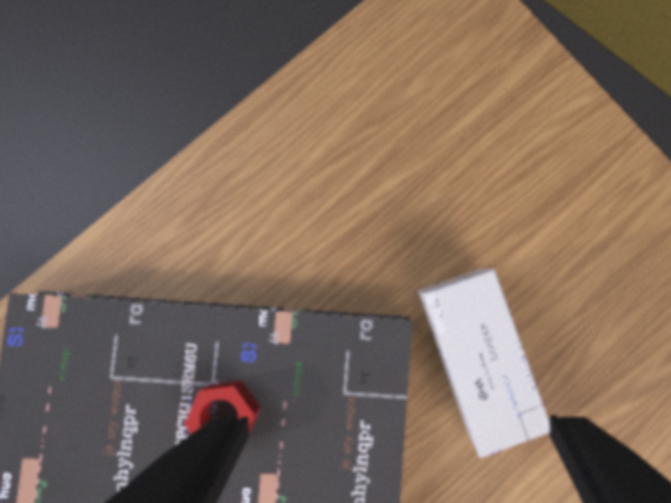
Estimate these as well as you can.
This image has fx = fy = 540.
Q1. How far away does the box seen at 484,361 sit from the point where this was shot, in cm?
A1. That's 23 centimetres.

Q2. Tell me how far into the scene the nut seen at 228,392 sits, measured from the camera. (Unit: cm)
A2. That's 25 centimetres.

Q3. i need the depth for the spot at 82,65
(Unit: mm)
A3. Around 295 millimetres.

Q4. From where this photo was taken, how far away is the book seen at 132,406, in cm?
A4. That's 26 centimetres.

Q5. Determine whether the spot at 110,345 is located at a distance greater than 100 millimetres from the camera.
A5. Yep.

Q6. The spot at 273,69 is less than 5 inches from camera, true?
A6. Nope.

